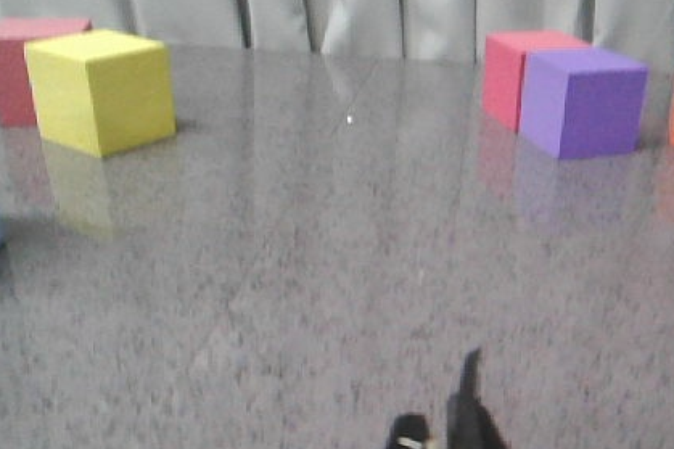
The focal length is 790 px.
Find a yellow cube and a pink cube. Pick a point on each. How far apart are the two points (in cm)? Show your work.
Yellow cube: at (100, 81), depth ≈ 47.5 cm
Pink cube: at (507, 49), depth ≈ 56.5 cm
Offset in the image plane ≈ 25.5 cm
Depth offset = 56.5 − 47.5 = 9.0 cm
Total distance = √(offset in the image plane² + depth offset²) = √(25.5² + 9.0²) = 27.0 cm
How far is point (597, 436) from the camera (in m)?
0.274
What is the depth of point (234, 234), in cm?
40.5
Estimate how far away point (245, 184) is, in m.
0.464
